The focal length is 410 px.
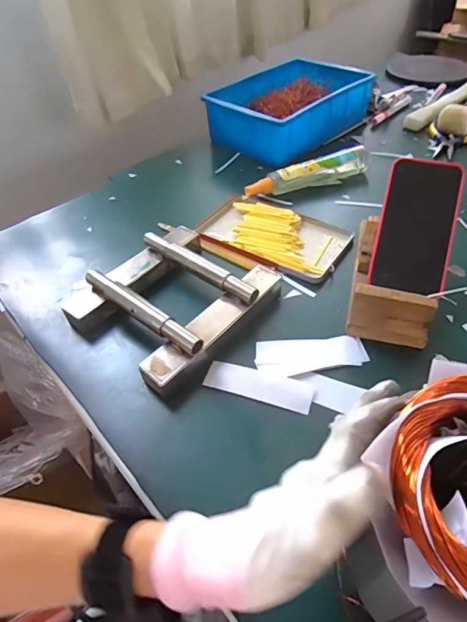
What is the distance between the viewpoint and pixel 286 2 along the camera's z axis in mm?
1197

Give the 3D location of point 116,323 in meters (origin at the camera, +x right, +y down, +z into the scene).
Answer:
(-0.140, 0.015, 0.485)

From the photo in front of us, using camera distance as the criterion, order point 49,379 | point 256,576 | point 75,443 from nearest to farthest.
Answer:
1. point 256,576
2. point 75,443
3. point 49,379

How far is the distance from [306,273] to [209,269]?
0.127m

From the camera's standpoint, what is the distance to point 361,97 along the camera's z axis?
78.0 cm

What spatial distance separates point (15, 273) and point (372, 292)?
18.23 inches

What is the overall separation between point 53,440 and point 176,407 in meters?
0.424

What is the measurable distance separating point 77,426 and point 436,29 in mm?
1822

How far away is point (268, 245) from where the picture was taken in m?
0.553

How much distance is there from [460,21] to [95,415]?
1.831 m

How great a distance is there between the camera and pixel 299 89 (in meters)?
0.790

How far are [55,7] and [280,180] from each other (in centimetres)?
81.0

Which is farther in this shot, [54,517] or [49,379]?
[49,379]

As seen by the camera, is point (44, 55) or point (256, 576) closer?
point (256, 576)

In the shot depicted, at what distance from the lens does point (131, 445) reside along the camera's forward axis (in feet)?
1.285

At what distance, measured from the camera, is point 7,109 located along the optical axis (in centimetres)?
120.4

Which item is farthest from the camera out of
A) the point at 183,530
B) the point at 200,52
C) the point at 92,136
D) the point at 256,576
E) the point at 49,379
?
the point at 200,52

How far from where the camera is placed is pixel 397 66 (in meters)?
1.001

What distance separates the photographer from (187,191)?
0.752 m

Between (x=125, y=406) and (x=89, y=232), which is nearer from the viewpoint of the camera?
(x=125, y=406)

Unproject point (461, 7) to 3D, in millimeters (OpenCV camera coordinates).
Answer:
(798, -1061, 1424)

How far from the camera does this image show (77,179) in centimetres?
105.9

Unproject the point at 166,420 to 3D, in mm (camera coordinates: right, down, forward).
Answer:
(-67, 109, 406)
